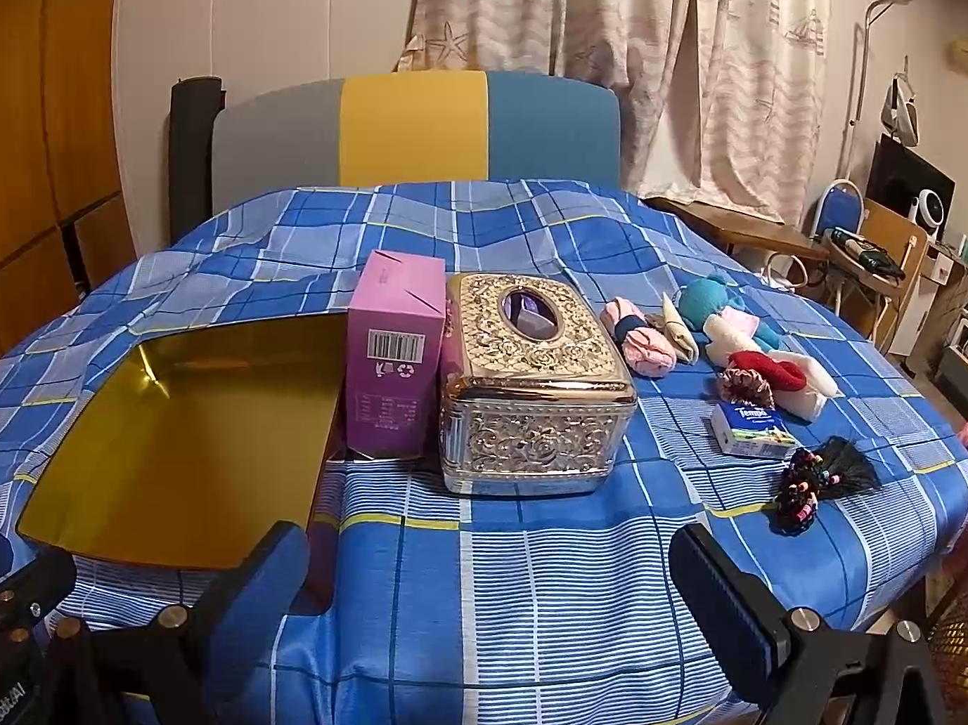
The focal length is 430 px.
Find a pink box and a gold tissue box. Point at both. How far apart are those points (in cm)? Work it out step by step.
Pink box: pixel (395, 315), depth: about 24.5 cm
Gold tissue box: pixel (536, 395), depth: about 24.6 cm
Gap in the image plane: about 9.3 cm
Depth gap = 24.6 - 24.5 = 0.1 cm
Total distance = sqrt(gap in the image plane^2 + depth gap^2) = sqrt(9.3^2 + 0.1^2) = 9.3 cm
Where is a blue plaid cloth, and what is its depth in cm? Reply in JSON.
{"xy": [536, 626], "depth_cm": 22.2}
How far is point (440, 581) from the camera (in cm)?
24.0
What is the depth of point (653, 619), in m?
0.225
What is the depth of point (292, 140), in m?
0.885
